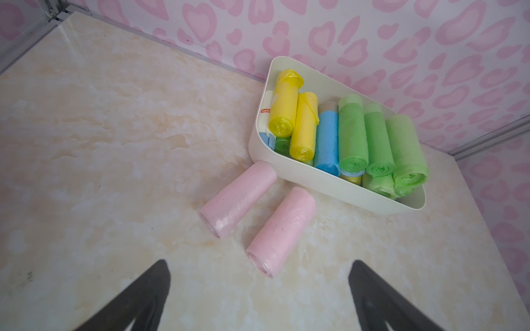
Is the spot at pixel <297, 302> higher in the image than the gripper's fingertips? No.
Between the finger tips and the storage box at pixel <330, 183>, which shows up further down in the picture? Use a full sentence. The finger tips are further down in the picture.
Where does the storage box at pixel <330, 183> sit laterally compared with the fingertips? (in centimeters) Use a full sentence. The lateral move that lines the hand up with the storage box at pixel <330, 183> is 12.3 centimeters right.
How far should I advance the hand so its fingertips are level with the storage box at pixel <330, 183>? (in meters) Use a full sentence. For the fingertips to be even with the storage box at pixel <330, 183>, the arm must advance 0.210 meters.
